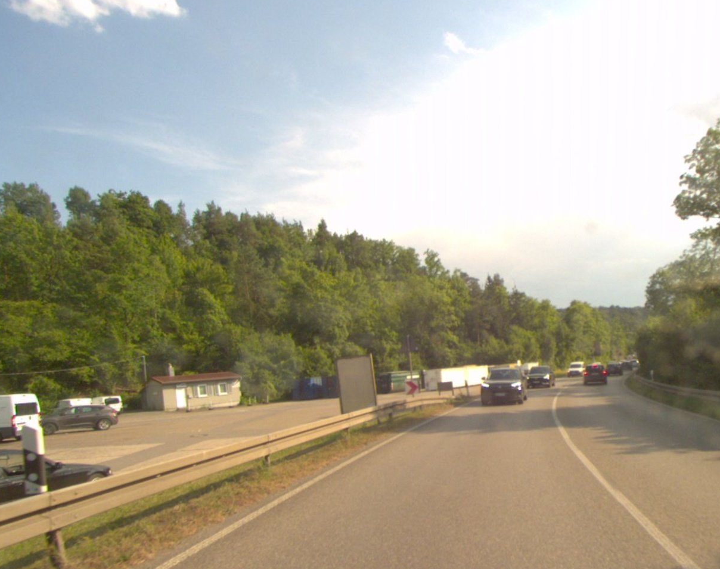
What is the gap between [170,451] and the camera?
71.0ft

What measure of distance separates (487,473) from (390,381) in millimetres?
59107

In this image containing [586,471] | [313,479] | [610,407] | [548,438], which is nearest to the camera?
[586,471]

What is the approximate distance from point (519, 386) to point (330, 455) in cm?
1422

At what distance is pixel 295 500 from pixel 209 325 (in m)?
69.1

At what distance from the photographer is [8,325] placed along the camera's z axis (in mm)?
61197

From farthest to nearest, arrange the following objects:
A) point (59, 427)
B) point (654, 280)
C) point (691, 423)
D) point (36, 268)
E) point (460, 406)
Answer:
point (36, 268) → point (654, 280) → point (59, 427) → point (460, 406) → point (691, 423)

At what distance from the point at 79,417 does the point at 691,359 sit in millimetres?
34751

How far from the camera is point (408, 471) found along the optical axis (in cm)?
880

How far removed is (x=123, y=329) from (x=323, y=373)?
22.6 meters

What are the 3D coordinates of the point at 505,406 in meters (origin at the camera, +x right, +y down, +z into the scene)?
(6.28, 5.19, 22.17)

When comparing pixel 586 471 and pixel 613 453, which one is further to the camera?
pixel 613 453

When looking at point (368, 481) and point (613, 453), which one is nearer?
point (368, 481)

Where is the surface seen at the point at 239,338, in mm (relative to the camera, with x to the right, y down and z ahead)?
(-14412, 7344, 73155)

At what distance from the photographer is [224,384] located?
211 feet

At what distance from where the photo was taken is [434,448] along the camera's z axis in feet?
37.1

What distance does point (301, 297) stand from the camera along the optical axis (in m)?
82.0

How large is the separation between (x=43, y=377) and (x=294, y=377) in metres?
24.7

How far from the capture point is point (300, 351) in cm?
7396

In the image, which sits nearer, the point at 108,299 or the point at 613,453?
the point at 613,453

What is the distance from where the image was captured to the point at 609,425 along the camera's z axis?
13545 millimetres

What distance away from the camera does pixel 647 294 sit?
233 ft

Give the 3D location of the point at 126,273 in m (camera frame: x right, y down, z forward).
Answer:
(-24.76, -0.53, 67.85)
